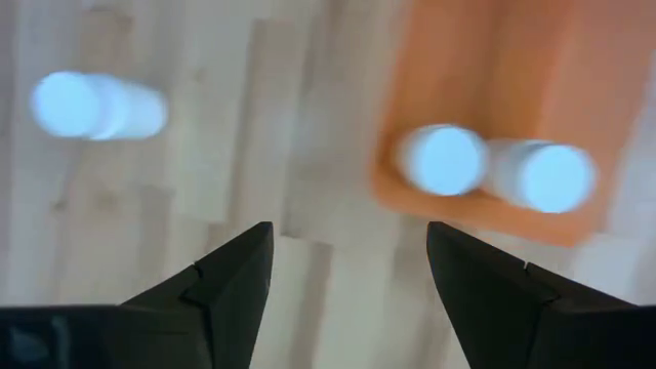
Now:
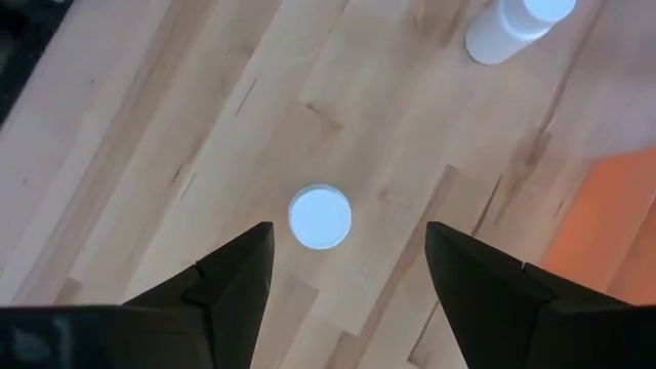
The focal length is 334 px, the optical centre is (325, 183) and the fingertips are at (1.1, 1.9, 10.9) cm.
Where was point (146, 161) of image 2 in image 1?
out of view
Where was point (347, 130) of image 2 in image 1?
[140, 22]
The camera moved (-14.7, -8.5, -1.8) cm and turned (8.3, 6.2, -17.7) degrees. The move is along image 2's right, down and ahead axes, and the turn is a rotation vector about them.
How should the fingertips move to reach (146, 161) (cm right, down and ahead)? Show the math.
Match in image 1: out of view, so can't triangulate
Estimated depth: about 26.7 cm
Right of the camera = (x - centre x) * depth / focal length = (146 - 325) * 26.7 / 334 = -14.3 cm
Down from the camera = (y - centre y) * depth / focal length = (161 - 183) * 26.7 / 334 = -1.8 cm
Offset = (right, down, depth) - fingertips = (-14.3, -1.8, 26.7) - (1.1, 1.9, 10.9) = (-15.4, -3.7, 15.8) cm
Between the fingers? no
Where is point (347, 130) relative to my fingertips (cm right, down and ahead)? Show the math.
Match in image 1: (140, 22)
Lens distortion: small
Without the rotation = (140, 22) rotated by (-8.3, -6.2, 17.7) degrees = (157, 18)
Parallax in x = 157 - 347 = -190 px
Pixels from centre = 157 - 325 = -168 px
Depth = (focal length * move right - pixels from centre * move ahead) / parallax = (334 * (-14.7) - (-168) * (-1.8)) / (-190) = (-4909.8 - 302.4) / (-190) = -5212.2 / (-190) = 27.4 cm
Right of the camera = (x - centre x) * depth / focal length = (347 - 325) * 27.4 / 334 = 1.8 cm
Down from the camera = (y - centre y) * depth / focal length = (130 - 183) * 27.4 / 334 = -4.3 cm
Offset = (right, down, depth) - fingertips = (1.8, -4.3, 27.4) - (1.1, 1.9, 10.9) = (0.7, -6.2, 16.5) cm
Between the fingers? no
